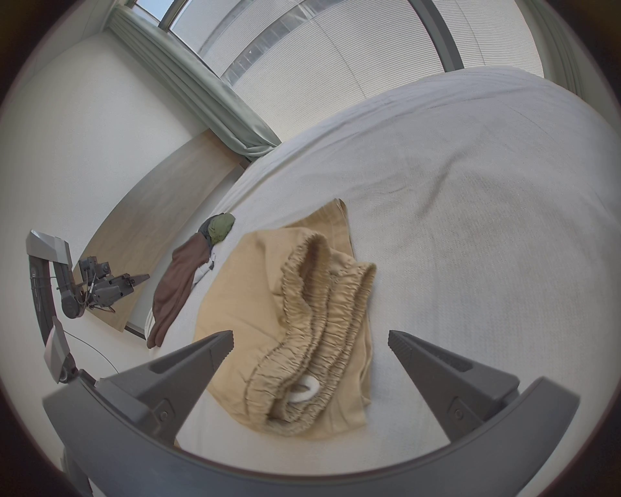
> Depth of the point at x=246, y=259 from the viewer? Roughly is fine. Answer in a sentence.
The camera sees the point at x=246, y=259 at a depth of 24 cm.
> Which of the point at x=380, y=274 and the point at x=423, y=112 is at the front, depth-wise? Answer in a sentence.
Comparing how far the point at x=380, y=274 and the point at x=423, y=112 are from the camera, the nearer is the point at x=380, y=274.
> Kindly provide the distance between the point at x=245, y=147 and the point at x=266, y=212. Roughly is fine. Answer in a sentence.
The point at x=245, y=147 and the point at x=266, y=212 are 106 cm apart.
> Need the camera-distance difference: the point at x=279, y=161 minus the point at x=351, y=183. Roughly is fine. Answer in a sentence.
The extra depth of the point at x=279, y=161 over the point at x=351, y=183 is 44 cm.
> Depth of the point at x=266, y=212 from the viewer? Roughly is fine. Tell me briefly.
The point at x=266, y=212 is at a depth of 39 cm.
